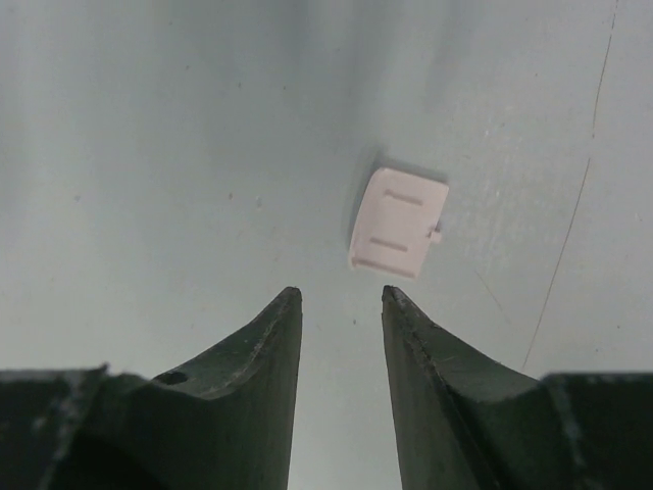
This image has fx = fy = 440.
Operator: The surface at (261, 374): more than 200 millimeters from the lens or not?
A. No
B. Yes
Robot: A
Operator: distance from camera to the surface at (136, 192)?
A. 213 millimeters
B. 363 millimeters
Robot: A
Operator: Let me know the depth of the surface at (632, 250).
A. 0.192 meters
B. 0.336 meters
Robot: A
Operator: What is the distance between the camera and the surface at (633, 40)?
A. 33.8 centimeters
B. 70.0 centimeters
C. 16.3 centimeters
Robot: C
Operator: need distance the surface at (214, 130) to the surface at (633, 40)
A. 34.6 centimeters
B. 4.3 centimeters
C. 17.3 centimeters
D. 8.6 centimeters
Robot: C
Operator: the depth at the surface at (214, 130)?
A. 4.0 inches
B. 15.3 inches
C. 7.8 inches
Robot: C
